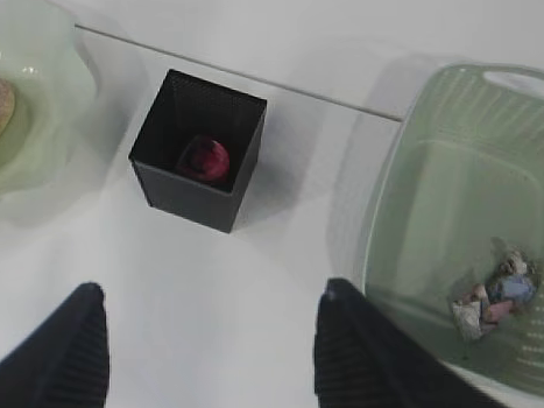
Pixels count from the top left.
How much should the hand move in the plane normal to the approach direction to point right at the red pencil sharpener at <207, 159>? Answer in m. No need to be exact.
The gripper should go 0.01 meters to the right and 0.10 meters down.

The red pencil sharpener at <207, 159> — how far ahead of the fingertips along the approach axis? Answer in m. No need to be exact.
Roughly 0.32 meters ahead of the tips.

